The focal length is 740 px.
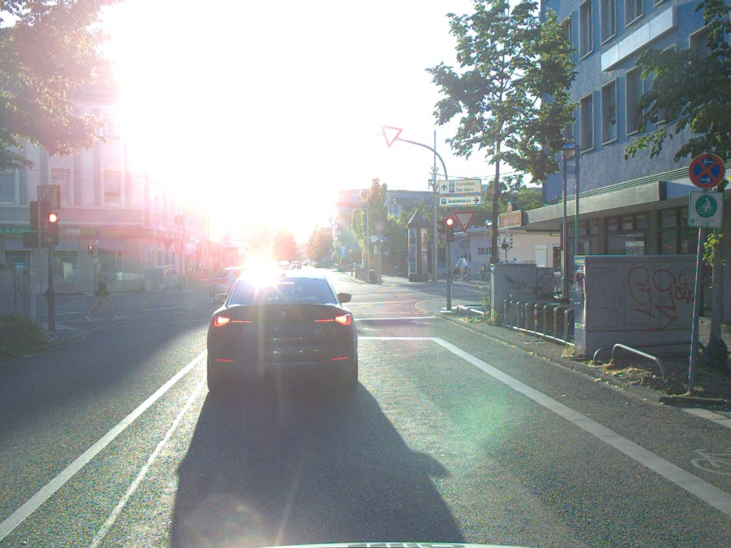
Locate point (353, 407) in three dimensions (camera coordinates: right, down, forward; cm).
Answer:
(-13, 140, 814)

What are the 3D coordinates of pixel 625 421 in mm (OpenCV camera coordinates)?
(2628, 1424, 7470)

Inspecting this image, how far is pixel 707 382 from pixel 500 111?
36.4ft

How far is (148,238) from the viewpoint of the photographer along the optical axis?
46.8 metres

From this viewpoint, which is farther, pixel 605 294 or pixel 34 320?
pixel 34 320

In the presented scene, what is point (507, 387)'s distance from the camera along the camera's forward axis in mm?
9427

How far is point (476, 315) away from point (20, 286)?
12.5 metres

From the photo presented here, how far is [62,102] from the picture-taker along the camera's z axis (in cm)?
1412

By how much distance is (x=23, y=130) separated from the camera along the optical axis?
13.7 meters

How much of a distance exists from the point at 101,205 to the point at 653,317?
38.5 m

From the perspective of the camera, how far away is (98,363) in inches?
486

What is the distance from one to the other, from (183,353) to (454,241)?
60.5 meters

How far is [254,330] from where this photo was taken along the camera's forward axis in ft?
27.4

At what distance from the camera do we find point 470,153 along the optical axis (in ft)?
64.5

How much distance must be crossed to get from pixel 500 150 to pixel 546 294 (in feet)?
12.7

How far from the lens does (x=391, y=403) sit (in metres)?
8.42

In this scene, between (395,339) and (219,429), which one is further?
(395,339)

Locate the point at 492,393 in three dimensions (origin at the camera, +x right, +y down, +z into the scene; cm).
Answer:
(156, 140, 906)

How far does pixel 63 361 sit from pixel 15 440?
20.5 ft

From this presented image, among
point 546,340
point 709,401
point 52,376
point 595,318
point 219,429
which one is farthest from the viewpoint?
point 546,340

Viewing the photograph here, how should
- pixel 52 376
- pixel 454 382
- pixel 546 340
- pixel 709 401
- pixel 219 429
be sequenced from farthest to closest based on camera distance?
pixel 546 340 > pixel 52 376 > pixel 454 382 > pixel 709 401 > pixel 219 429

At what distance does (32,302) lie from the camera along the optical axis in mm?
16683

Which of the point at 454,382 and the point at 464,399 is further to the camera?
the point at 454,382
